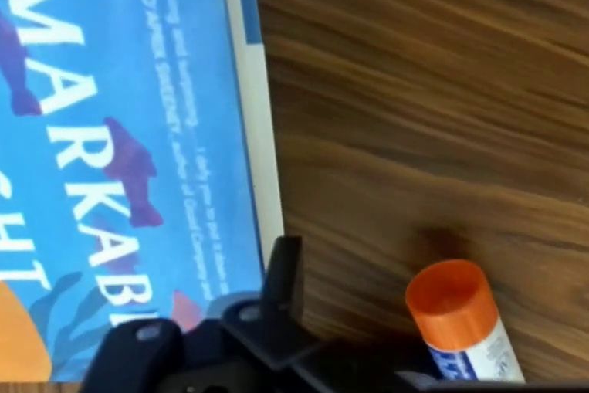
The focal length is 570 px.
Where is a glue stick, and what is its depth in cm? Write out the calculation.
Location: (449, 293)
Edges: (426, 342), (499, 315)
Span in pixels = sqrt((499 - 426)^2 + (342 - 315)^2) = 78 px
Actual span ≈ 2.3 cm
Distance = focal length * actual span / span in pixels = 570 * 2.3 / 78 = 16.8 cm
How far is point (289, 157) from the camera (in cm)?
16.9
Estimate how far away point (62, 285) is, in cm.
15.3
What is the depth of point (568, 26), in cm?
15.0
